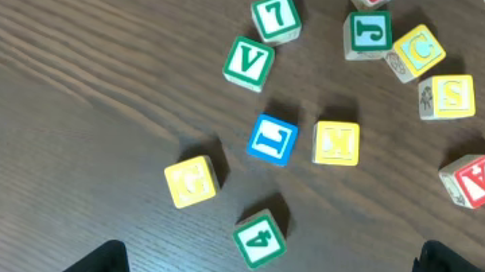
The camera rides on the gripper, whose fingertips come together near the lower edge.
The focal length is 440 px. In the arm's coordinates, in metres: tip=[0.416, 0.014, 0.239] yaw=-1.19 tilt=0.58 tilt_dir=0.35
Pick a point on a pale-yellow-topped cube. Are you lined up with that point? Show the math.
Pale-yellow-topped cube: at (191, 179)
Going straight down, the gripper lands at: (259, 194)
Error right in the picture ≈ -0.048 m
Error up in the picture ≈ 0.012 m
Picture right, in the arm's axes = (cos(yaw), sin(yaw)) = (cos(-1.19), sin(-1.19)) = (0.372, -0.928)
Picture up, in the arm's axes = (-sin(yaw), cos(yaw)) = (0.928, 0.372)
Move = error right · picture right + error up · picture up = -0.048 · (0.372, -0.928) + 0.012 · (0.928, 0.372) = (-0.007, 0.049) m
Target = tip + move = (0.416, 0.014) + (-0.007, 0.049) = (0.409, 0.063) m
Length of the move = √((-0.007)² + 0.049²) = 0.049 m
Lined up (within 0.02 m)? 0.049 ≥ 0.02, so no
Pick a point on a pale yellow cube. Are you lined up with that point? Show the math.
Pale yellow cube: at (446, 90)
Going straight down, the gripper lands at: (259, 194)
Error right in the picture ≈ 0.134 m
Error up in the picture ≈ 0.077 m
Picture right, in the arm's axes = (cos(yaw), sin(yaw)) = (cos(-1.19), sin(-1.19)) = (0.372, -0.928)
Picture up, in the arm's axes = (-sin(yaw), cos(yaw)) = (0.928, 0.372)
Move = error right · picture right + error up · picture up = 0.134 · (0.372, -0.928) + 0.077 · (0.928, 0.372) = (0.121, -0.096) m
Target = tip + move = (0.416, 0.014) + (0.121, -0.096) = (0.537, -0.082) m
Length of the move = √(0.121² + (-0.096)²) = 0.154 m
Lined up (within 0.02 m)? 0.154 ≥ 0.02, so no
